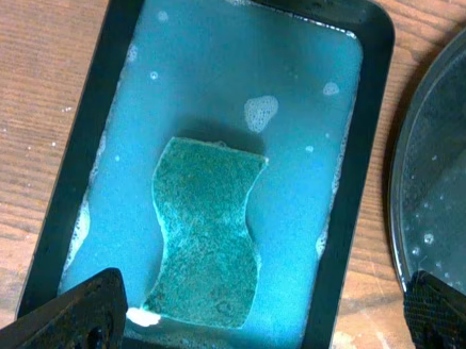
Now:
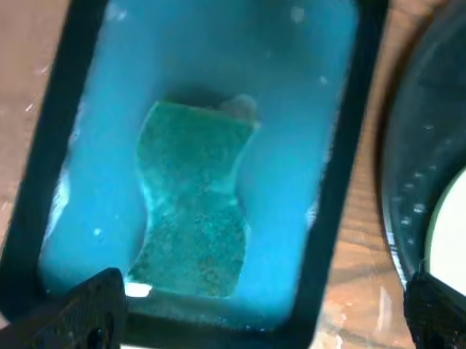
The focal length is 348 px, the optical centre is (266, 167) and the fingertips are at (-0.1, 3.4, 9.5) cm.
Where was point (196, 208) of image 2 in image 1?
[208, 239]
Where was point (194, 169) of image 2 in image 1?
[207, 202]
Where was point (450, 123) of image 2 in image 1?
[456, 154]
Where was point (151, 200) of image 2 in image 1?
[167, 232]
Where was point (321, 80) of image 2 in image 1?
[327, 115]
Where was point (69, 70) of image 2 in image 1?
[94, 109]
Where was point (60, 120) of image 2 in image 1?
[83, 156]
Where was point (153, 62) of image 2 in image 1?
[169, 100]
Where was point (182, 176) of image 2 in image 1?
[196, 208]
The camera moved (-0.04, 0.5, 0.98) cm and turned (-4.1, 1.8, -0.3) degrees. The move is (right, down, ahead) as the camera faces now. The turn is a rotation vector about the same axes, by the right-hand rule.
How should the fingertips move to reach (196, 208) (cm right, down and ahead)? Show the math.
Match in image 1: (208, 239)
Lens distortion: small
With the camera's turn undone = (208, 239) rotated by (4.1, -1.8, 0.3) degrees = (197, 213)
Shift in y = 213 − 208 = 5 px, too small to triangulate
Estimated depth ≈ 23.0 cm
Right of the camera = (x − centre x) × depth / focal length = (196 − 266) × 23.0 / 348 = -4.6 cm
Down from the camera = (y − centre y) × depth / focal length = (208 − 167) × 23.0 / 348 = 2.7 cm
From the fingertips = (right, down, depth) − fingertips = (-4.6, 2.7, 23.0) − (-0.1, 3.4, 9.5) = (-4.5, -0.7, 13.5) cm
Would the fingertips close on that exact spot? no
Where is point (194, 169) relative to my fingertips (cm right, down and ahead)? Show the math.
Match in image 1: (207, 202)
Lens distortion: small
With the camera's turn undone = (207, 202) rotated by (4.1, -1.8, 0.3) degrees = (196, 177)
Shift in y = 177 − 169 = 8 px, too small to triangulate
Estimated depth ≈ 23.2 cm
Right of the camera = (x − centre x) × depth / focal length = (194 − 266) × 23.2 / 348 = -4.8 cm
Down from the camera = (y − centre y) × depth / focal length = (169 − 167) × 23.2 / 348 = 0.1 cm
From the fingertips = (right, down, depth) − fingertips = (-4.8, 0.1, 23.2) − (-0.1, 3.4, 9.5) = (-4.7, -3.3, 13.7) cm
Would the fingertips close on that exact spot? no
